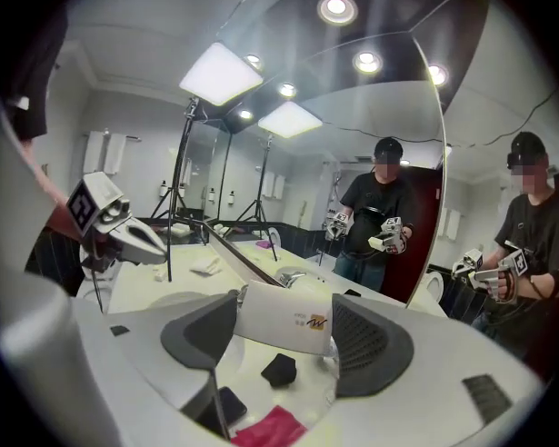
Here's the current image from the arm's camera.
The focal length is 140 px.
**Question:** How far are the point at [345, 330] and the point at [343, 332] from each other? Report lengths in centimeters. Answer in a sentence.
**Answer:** The Euclidean distance from the point at [345, 330] to the point at [343, 332] measures 0.4 centimeters.

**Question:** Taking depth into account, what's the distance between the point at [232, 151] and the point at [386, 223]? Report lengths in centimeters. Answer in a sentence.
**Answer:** Taking depth into account, the point at [232, 151] and the point at [386, 223] are 170.9 centimeters apart.

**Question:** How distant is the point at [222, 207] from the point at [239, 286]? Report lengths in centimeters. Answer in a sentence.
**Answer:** The direct distance between the point at [239, 286] and the point at [222, 207] works out to 122.9 centimeters.

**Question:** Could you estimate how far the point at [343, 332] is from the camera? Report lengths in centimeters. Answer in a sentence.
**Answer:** Along the camera's viewing axis, the point at [343, 332] is 7.2 centimeters out.

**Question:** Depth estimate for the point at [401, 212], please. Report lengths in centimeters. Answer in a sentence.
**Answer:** The camera sees the point at [401, 212] at a depth of 70.0 centimeters.

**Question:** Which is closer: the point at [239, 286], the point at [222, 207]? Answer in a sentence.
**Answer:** The nearer to the camera, of the point at [239, 286] and the point at [222, 207], is the point at [239, 286].

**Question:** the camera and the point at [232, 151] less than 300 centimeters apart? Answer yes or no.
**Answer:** Yes.

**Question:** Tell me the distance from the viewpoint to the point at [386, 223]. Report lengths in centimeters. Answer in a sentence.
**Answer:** The depth of the point at [386, 223] is 54.9 centimeters.

